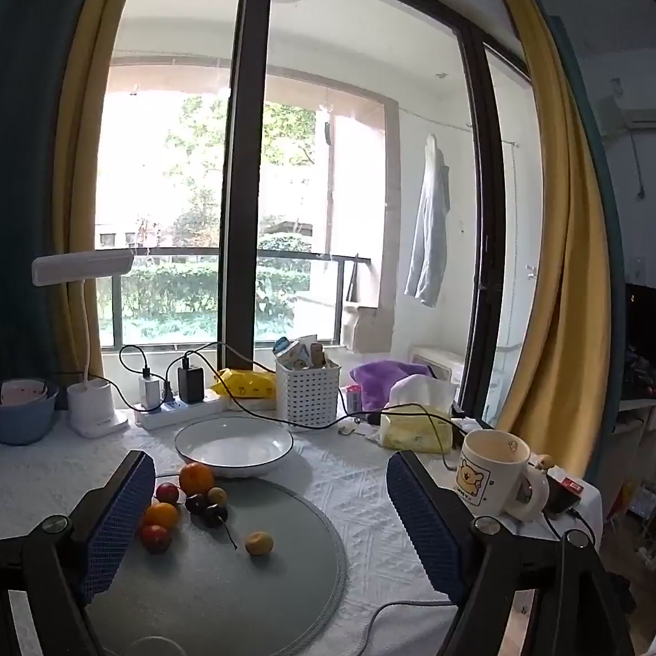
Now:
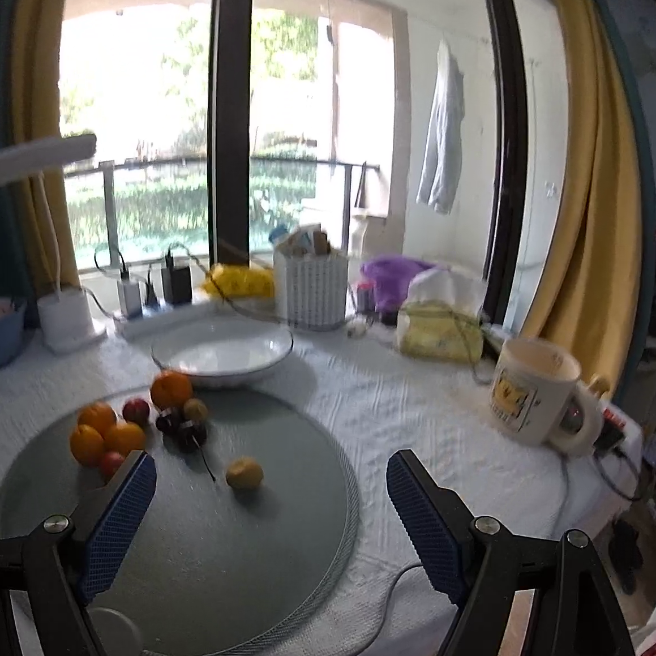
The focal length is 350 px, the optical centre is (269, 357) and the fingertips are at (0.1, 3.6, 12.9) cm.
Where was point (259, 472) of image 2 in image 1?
[271, 542]
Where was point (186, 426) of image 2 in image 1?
[211, 508]
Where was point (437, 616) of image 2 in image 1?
[408, 641]
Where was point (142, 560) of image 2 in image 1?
[181, 603]
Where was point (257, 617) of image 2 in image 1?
[270, 643]
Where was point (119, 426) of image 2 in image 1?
[154, 505]
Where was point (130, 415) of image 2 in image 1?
[163, 496]
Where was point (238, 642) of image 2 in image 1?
out of view
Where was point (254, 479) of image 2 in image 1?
[266, 547]
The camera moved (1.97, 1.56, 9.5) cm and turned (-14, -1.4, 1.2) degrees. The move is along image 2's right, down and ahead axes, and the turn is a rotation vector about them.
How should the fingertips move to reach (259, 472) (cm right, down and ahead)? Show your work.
In image 1: (271, 542)
Lens distortion: too large to triangulate
Depth by eye: about 25.5 cm
Right of the camera: about -0.8 cm
Down from the camera: about 8.7 cm
Offset = (right, down, depth) - fingertips = (-0.8, 8.7, 25.5) - (0.1, 3.6, 12.9) = (-0.9, 5.1, 12.6) cm
Between the fingers? no
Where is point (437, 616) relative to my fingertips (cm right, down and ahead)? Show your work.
In image 1: (408, 641)
Lens distortion: too large to triangulate
Depth by eye: about 15.5 cm
Right of the camera: about 10.5 cm
Down from the camera: about 16.2 cm
Offset = (right, down, depth) - fingertips = (10.5, 16.2, 15.5) - (0.1, 3.6, 12.9) = (10.4, 12.6, 2.6) cm
Between the fingers? no
